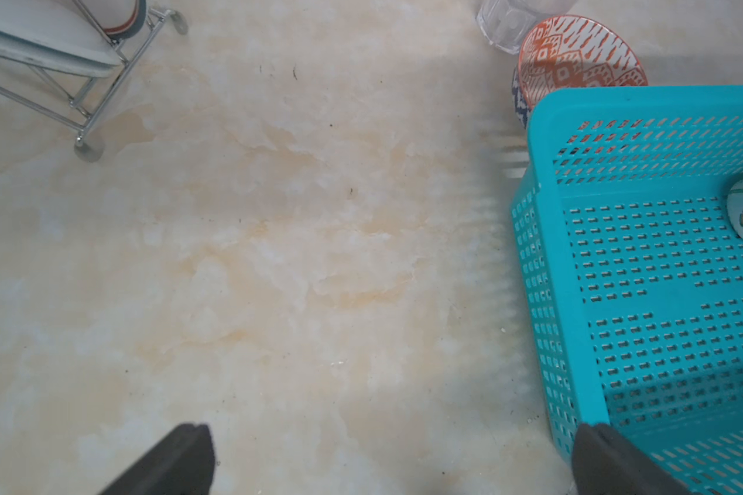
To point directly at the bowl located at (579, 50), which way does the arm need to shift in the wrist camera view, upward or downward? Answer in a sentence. In the wrist camera frame, the gripper points at the bowl located at (579, 50) by going up.
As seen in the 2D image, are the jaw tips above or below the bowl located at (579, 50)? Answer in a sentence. In the 2D image, the jaw tips are below the bowl located at (579, 50).
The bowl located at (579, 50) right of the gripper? Yes.
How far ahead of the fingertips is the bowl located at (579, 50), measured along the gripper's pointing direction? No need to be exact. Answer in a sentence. Along the tool axis, the bowl located at (579, 50) sits beyond the tool tip by 29 cm.
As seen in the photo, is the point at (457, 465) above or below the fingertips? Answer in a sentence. The point at (457, 465) appears below the fingertips in the photo.
